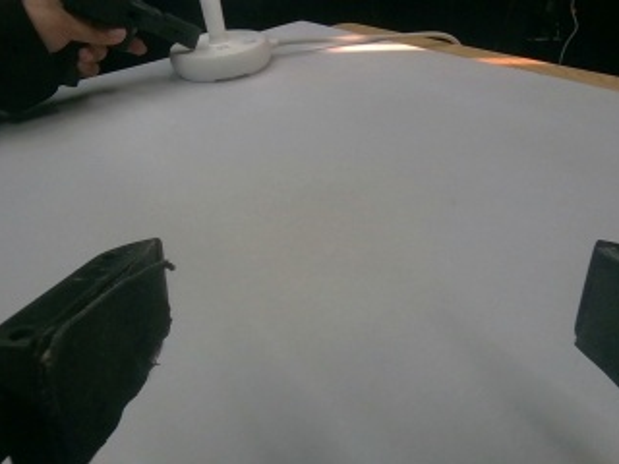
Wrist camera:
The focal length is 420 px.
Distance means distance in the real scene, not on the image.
The distance of pixel column 320, row 294 from pixel column 339, row 302 is about 1.1 cm.
From the lens, pixel column 188, row 134 is about 37.5 cm away.
Comparing how far pixel column 78, row 207 and pixel column 339, row 302 are from the camera, the farther is pixel column 78, row 207.
